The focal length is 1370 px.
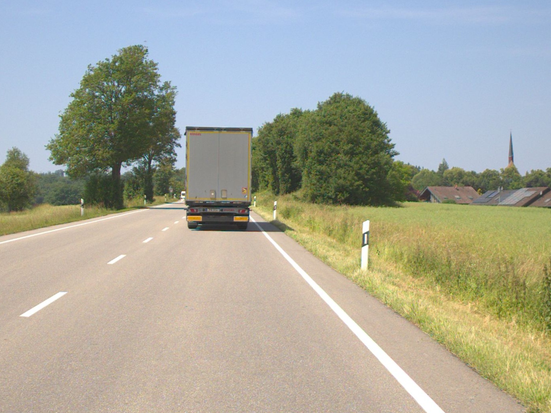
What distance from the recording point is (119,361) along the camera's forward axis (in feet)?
40.0

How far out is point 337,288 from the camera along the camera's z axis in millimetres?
21641

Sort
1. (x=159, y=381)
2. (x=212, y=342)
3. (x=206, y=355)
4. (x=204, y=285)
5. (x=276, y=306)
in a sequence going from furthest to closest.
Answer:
1. (x=204, y=285)
2. (x=276, y=306)
3. (x=212, y=342)
4. (x=206, y=355)
5. (x=159, y=381)

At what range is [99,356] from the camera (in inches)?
493

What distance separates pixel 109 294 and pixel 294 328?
5.25 meters

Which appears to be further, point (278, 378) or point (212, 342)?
point (212, 342)

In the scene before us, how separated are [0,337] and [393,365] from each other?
14.4ft

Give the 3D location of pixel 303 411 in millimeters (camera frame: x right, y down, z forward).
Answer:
(196, 1430, 9599)

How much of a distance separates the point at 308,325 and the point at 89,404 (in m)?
6.19

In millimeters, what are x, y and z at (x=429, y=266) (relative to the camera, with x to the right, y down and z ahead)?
(3299, 1277, 29503)

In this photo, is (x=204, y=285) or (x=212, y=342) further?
(x=204, y=285)

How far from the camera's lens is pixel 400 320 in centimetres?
1646

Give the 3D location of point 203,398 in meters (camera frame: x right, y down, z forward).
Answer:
(-0.54, 1.42, 10.21)

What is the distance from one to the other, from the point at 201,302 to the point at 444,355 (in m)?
6.39

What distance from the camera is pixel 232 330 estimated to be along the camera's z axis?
594 inches

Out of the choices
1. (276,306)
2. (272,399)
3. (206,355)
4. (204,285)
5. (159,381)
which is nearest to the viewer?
(272,399)

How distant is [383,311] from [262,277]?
6.65 m

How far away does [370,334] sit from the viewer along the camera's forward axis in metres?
14.8

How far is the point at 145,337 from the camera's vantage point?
1415cm

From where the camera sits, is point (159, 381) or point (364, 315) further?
point (364, 315)

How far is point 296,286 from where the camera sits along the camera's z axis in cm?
2201

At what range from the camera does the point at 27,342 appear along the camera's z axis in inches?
539

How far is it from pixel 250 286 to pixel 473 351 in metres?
9.29
